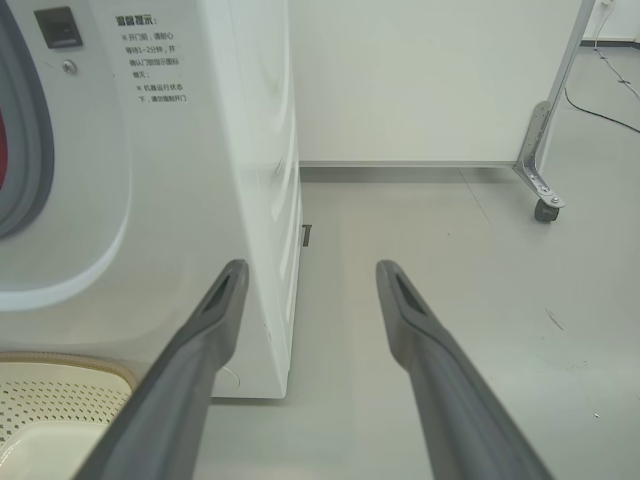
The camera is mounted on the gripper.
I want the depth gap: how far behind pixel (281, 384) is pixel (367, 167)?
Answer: about 53.3 centimeters
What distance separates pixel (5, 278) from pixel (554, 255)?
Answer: about 84.3 centimeters
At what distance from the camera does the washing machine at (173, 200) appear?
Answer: about 21.4 centimeters
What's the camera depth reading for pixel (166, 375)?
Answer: about 6.1 centimeters
